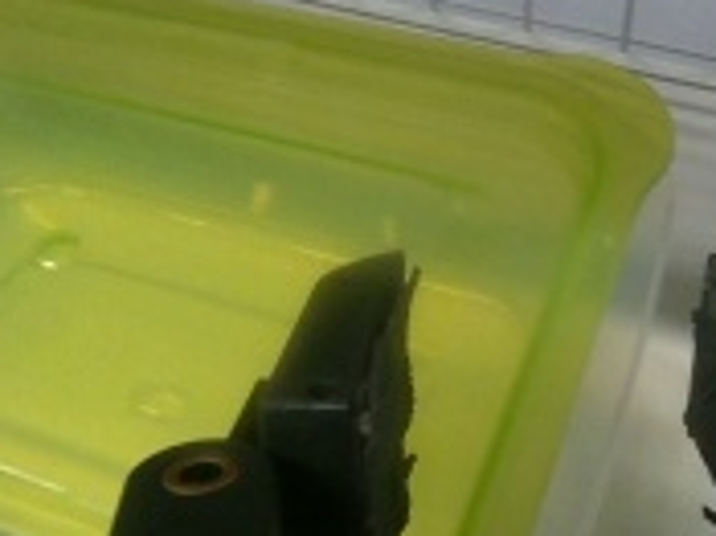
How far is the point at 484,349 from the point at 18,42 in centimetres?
10.7

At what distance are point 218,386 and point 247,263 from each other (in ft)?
0.09

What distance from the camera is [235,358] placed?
0.571ft

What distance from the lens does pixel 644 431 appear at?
6.04 inches

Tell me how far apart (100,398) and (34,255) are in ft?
0.13

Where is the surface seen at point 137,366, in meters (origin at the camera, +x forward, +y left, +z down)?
(0.177, 0.042, 0.019)

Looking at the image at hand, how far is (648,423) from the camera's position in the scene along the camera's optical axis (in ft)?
0.51

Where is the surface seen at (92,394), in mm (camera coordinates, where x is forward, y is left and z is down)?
(175, 50, 24)

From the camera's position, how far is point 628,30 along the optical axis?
0.21 metres

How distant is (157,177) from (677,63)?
124mm

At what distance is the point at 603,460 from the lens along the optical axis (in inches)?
5.95

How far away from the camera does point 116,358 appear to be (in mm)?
178

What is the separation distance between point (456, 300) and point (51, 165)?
0.09 metres

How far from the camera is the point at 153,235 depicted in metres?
0.19

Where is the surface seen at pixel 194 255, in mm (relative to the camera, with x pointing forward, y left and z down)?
(190, 33, -2)

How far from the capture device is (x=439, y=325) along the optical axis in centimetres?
17.1

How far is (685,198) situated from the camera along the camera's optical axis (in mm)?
185
